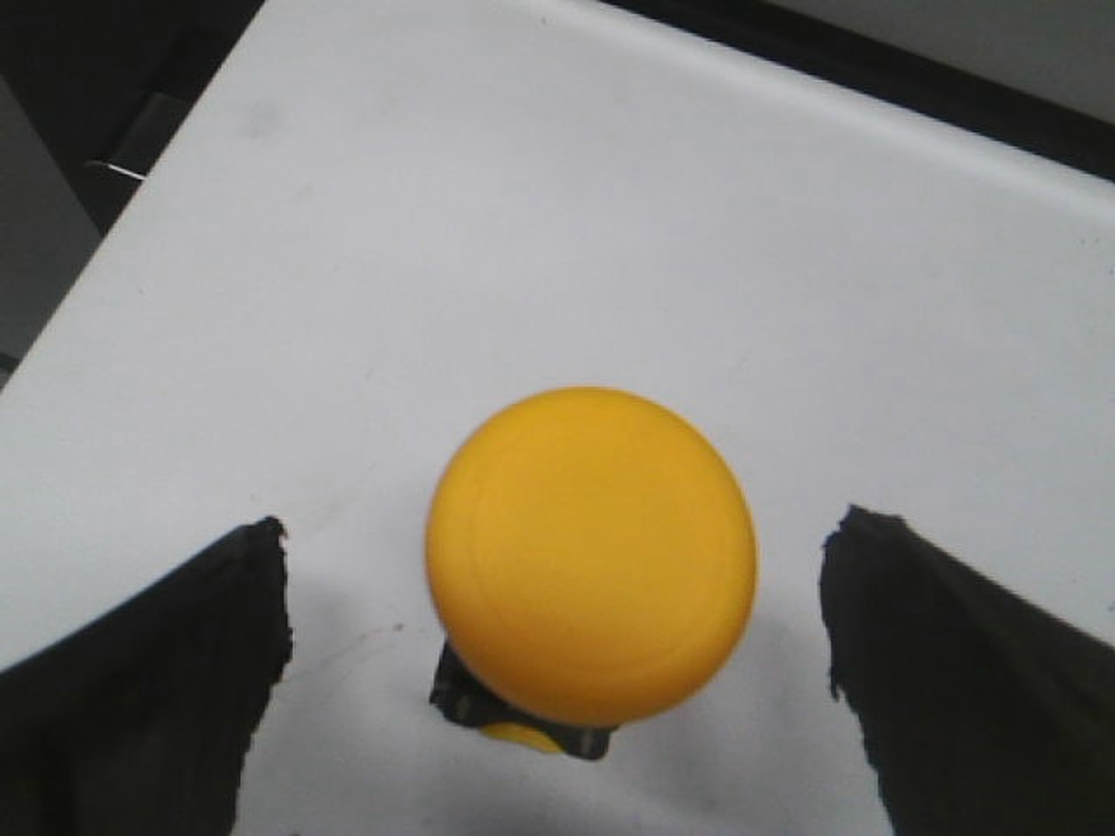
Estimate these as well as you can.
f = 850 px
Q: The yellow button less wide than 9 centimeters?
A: Yes.
